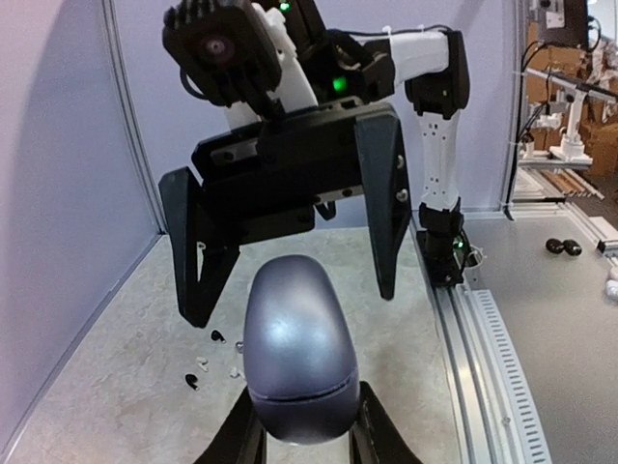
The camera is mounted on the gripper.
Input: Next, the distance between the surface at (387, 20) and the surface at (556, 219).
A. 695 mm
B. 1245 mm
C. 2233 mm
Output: A
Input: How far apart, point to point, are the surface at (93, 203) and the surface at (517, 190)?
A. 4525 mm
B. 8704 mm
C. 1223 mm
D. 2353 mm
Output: C
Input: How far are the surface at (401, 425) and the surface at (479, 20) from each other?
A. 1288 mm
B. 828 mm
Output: B
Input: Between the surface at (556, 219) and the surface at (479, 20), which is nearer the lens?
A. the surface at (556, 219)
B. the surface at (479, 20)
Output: B
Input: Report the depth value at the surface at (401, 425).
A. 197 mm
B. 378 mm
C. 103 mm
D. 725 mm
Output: B
